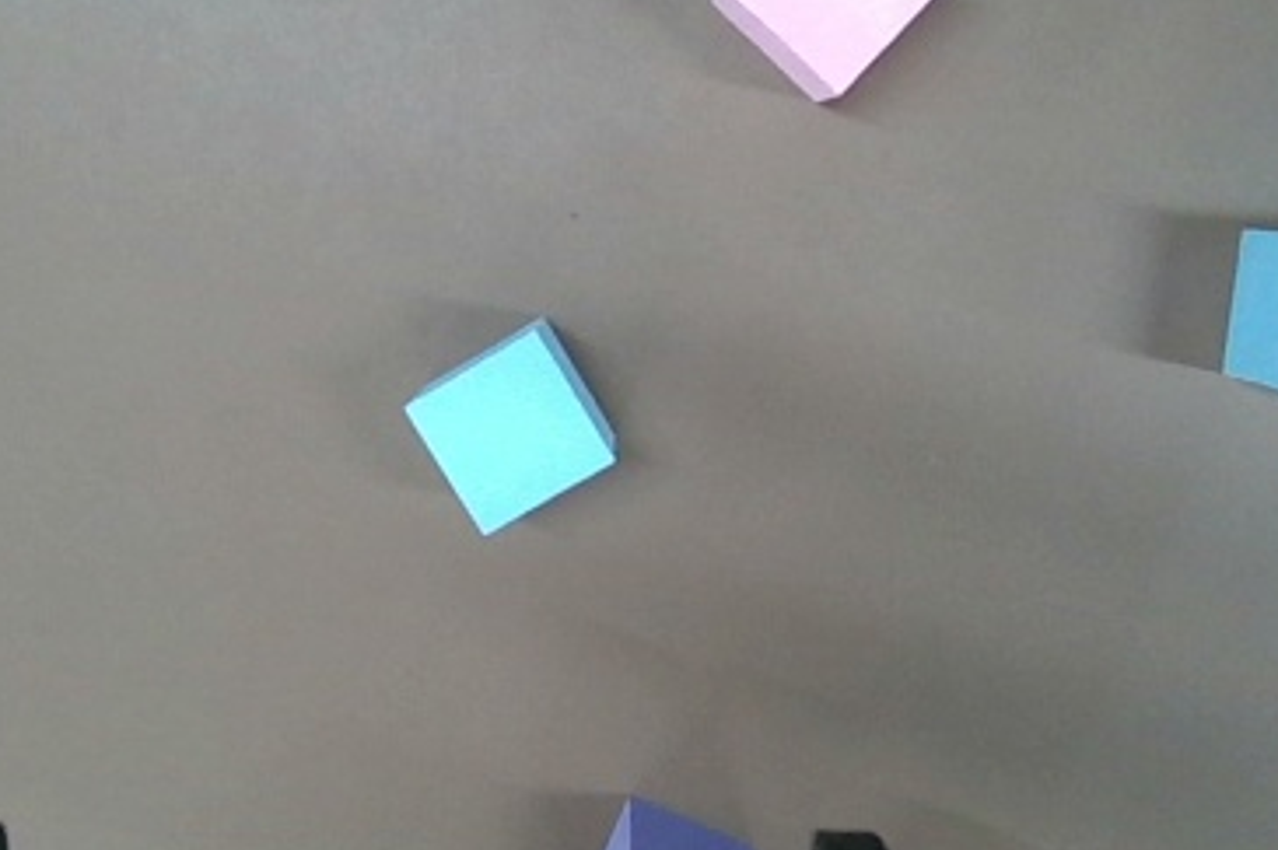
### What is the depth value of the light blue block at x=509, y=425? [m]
Around 0.525 m.

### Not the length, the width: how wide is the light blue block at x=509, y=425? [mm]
Around 65 mm.

